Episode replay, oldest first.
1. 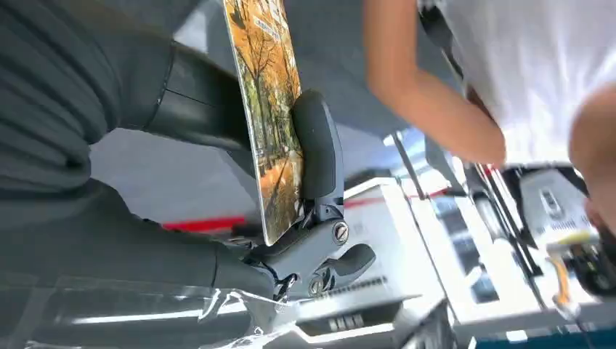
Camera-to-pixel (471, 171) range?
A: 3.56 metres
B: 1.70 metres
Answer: B: 1.70 metres
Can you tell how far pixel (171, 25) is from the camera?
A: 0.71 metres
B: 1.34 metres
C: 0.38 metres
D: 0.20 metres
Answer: B: 1.34 metres
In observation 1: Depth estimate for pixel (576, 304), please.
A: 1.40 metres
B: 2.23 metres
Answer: A: 1.40 metres
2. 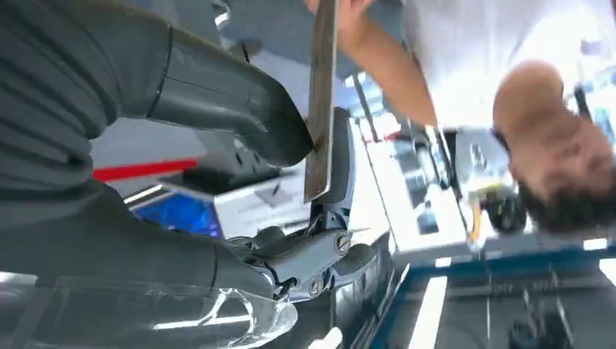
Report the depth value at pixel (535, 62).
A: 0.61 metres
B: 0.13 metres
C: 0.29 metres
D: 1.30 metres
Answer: A: 0.61 metres
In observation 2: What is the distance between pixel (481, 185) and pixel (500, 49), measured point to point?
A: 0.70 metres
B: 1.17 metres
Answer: B: 1.17 metres
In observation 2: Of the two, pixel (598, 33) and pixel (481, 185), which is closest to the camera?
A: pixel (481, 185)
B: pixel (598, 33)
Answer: B: pixel (598, 33)
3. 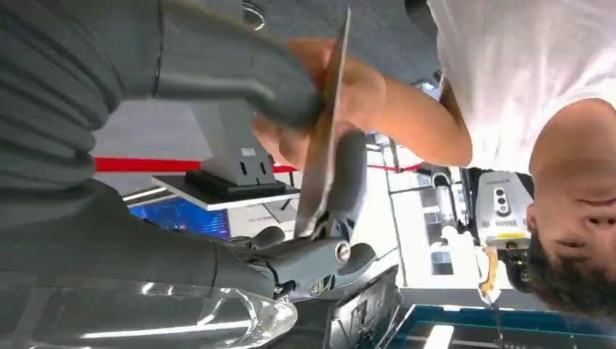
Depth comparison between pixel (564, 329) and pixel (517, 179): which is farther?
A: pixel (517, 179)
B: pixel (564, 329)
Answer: B: pixel (564, 329)
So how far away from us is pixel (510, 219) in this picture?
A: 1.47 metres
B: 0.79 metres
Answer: A: 1.47 metres
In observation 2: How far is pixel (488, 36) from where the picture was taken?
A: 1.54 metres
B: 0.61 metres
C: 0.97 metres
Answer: B: 0.61 metres
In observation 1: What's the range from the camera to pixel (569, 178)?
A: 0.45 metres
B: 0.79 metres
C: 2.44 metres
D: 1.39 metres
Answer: D: 1.39 metres
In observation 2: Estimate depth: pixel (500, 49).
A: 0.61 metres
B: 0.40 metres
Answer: A: 0.61 metres
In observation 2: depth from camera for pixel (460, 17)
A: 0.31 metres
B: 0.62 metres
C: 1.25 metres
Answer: B: 0.62 metres
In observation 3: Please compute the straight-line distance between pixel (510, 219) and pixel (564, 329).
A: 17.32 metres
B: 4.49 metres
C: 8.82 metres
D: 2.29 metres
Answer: D: 2.29 metres
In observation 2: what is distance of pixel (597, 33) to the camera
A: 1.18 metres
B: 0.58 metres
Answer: B: 0.58 metres
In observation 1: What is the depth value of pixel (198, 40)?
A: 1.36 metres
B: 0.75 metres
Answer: A: 1.36 metres
